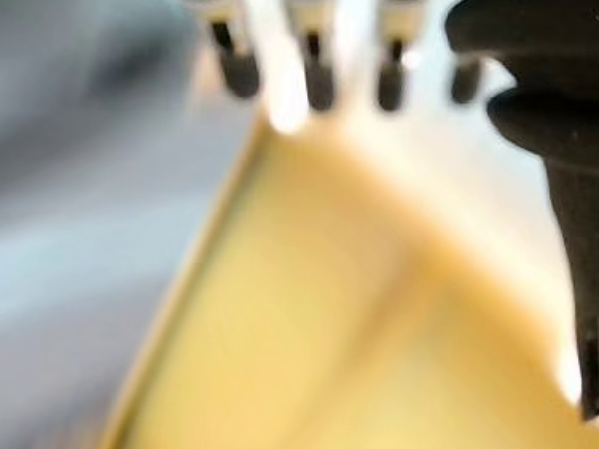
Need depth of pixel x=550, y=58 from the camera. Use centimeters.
Approximately 6.1 cm
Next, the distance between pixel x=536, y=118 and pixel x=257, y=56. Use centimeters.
Approximately 11.5 cm
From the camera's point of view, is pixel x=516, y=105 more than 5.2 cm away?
Yes
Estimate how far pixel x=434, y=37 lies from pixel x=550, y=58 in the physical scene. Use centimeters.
Approximately 18.9 cm
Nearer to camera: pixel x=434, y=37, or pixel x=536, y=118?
Pixel x=536, y=118
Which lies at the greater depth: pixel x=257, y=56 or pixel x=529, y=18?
Pixel x=257, y=56
